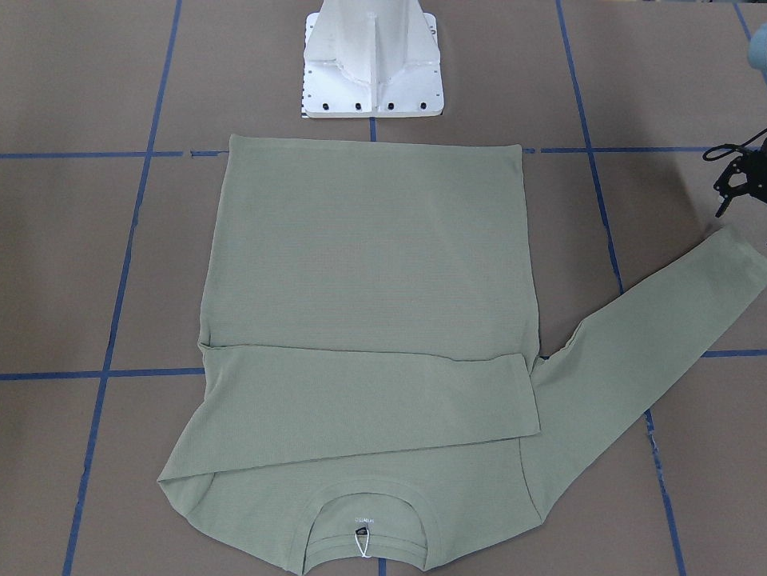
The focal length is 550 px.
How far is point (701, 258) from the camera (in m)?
0.929
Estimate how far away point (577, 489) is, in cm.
77.2
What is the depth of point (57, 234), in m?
0.898
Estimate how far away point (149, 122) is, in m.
1.009
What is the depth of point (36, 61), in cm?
105.9
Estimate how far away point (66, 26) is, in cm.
108.6
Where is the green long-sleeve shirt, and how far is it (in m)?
(380, 397), 0.808 m
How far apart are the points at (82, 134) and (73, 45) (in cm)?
22.7
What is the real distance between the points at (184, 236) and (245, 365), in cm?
25.7
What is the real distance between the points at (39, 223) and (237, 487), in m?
0.559
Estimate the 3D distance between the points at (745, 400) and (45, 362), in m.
1.049
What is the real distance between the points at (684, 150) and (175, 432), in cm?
99.3
